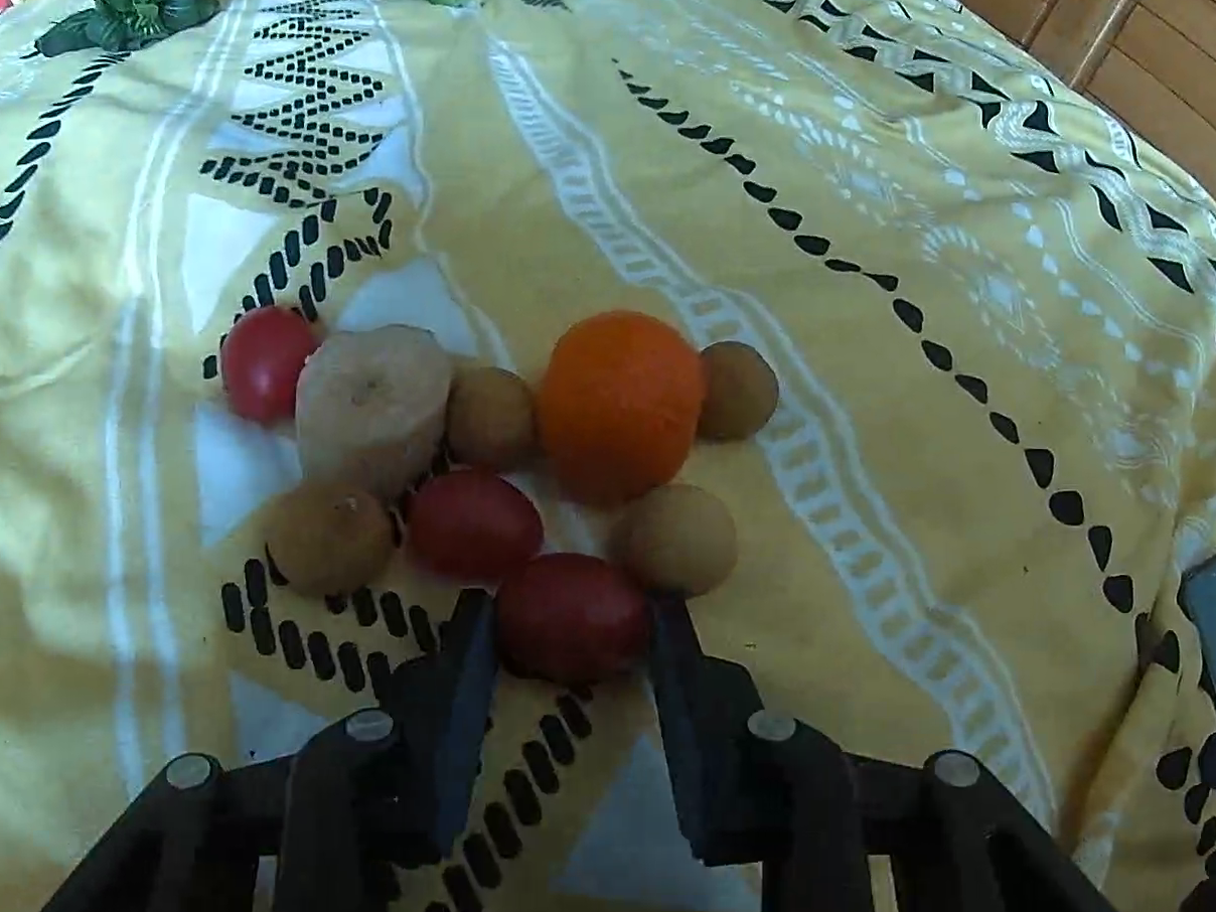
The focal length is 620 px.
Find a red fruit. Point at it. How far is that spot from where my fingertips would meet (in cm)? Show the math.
Where the fingertips would meet: pixel (578, 617), depth ~ 13.1 cm
Red fruit: pixel (572, 617), depth ~ 10.9 cm
Forward = object depth - fingertip depth = 10.9 - 13.1 = -2.2 cm
Right of the fingertips ~ -0.1 cm
Down from the fingertips ~ -0.6 cm
Total distance = sqrt(forward**2 + right**2 + down**2) = sqrt((-2.2)**2 + (-0.1)**2 + (-0.6)**2) = 2.3 cm
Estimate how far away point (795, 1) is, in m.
0.513
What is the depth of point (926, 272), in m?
0.229
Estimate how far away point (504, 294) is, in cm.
17.1
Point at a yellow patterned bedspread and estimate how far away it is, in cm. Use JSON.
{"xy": [1053, 386], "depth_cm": 20.6}
